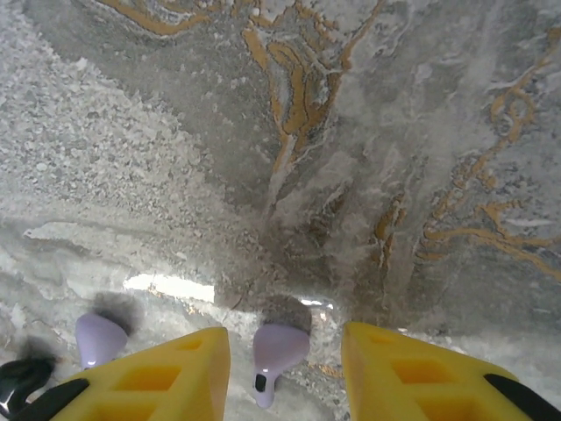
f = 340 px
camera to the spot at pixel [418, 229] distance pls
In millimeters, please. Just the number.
90

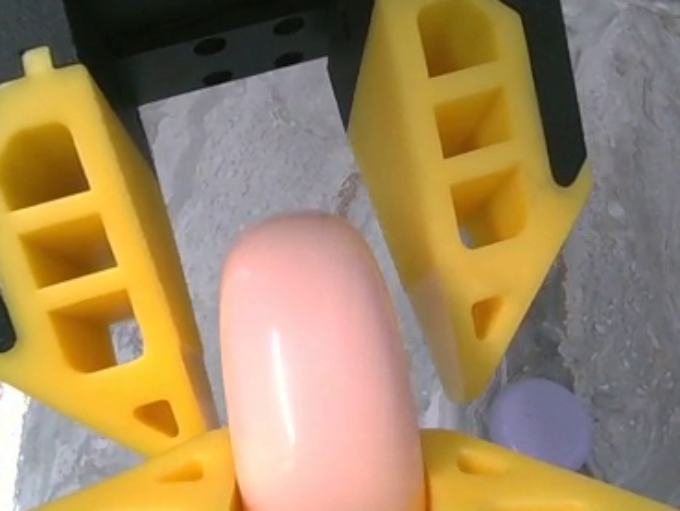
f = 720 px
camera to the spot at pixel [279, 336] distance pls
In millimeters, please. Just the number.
79

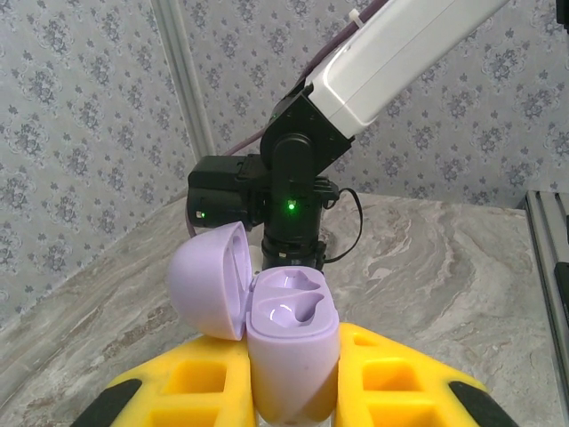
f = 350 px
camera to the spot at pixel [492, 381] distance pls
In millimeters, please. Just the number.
362

